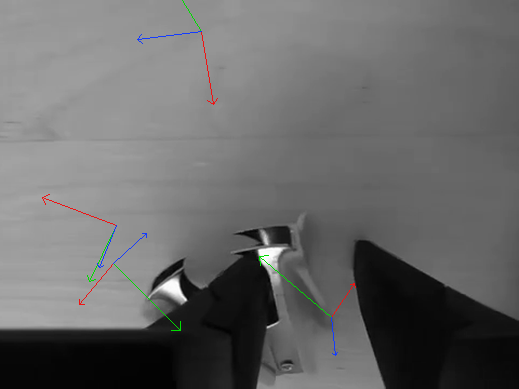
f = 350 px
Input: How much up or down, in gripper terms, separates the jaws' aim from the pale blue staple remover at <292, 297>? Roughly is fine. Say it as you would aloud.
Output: down: one centimetre
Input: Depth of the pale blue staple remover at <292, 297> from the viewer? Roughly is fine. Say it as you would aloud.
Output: eleven centimetres
